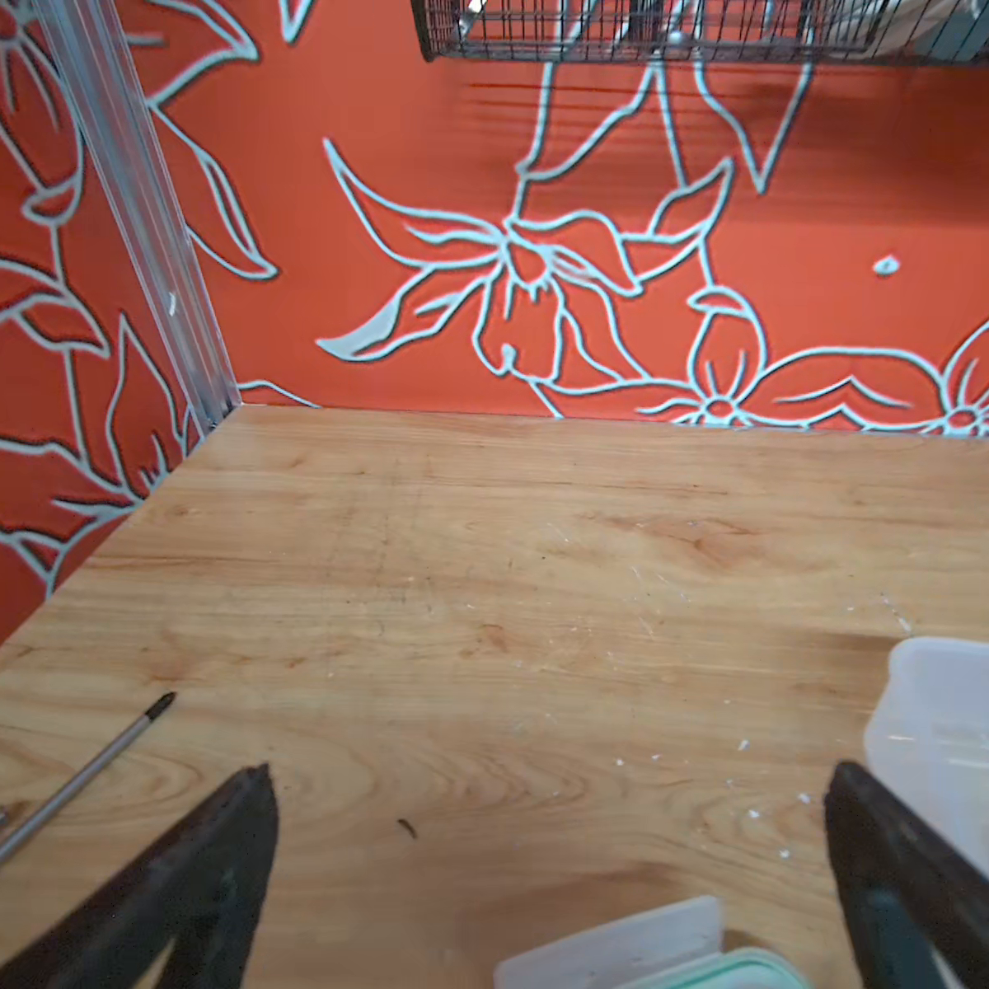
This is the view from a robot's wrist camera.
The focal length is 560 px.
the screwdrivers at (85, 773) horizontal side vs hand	Left.
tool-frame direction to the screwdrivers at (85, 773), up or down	Down.
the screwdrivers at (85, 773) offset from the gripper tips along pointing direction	115 millimetres.
